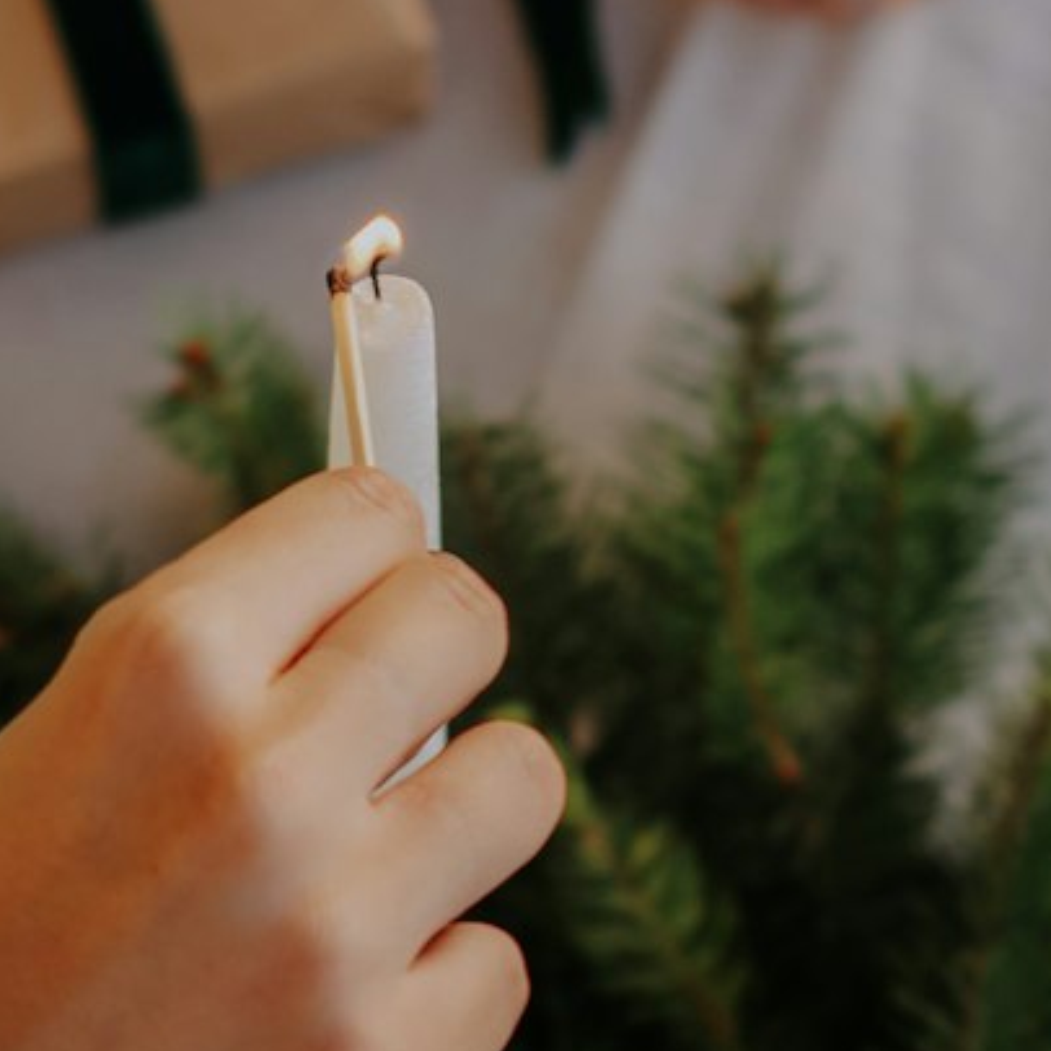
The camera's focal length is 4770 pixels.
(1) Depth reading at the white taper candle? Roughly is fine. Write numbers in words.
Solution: Sixty centimetres.
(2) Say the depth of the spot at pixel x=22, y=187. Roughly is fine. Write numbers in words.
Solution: Ninety-four centimetres.
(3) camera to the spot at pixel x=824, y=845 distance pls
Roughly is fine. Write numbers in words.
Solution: Eighty-two centimetres.
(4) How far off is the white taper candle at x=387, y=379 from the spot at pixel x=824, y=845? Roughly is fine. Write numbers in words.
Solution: Twenty-four centimetres.
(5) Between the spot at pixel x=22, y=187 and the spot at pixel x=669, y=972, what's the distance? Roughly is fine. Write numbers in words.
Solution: Twenty-four centimetres.
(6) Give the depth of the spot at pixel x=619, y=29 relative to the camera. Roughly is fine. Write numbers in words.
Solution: Ninety-eight centimetres.
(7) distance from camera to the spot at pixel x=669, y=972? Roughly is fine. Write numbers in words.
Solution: Seventy-eight centimetres.
